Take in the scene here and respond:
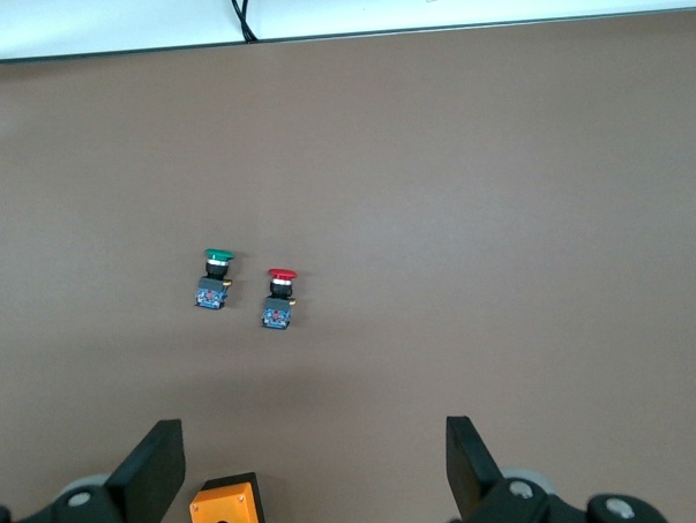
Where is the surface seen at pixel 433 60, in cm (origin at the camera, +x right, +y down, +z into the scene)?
(11.8, -27.7, 61.4)

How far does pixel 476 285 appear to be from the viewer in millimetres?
611

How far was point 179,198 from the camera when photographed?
0.62 meters

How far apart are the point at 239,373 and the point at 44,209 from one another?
0.36 meters

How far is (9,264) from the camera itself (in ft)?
2.03

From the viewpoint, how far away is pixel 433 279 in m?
0.61

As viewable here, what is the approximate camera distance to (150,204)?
0.62m

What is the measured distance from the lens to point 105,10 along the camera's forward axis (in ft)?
2.03

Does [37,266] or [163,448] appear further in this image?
[37,266]

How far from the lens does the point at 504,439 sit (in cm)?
60.9

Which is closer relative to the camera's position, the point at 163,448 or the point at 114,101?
the point at 163,448

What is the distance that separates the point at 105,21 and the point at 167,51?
97mm

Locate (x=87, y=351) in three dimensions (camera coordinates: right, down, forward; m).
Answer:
(-0.365, 0.126, 0.617)

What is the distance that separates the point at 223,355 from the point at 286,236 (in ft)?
0.61

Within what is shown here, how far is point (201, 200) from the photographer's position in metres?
0.62

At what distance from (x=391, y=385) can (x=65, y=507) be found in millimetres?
539

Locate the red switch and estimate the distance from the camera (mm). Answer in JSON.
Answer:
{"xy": [279, 297], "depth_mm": 595}

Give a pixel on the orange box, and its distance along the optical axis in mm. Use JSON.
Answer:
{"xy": [227, 507], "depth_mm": 548}
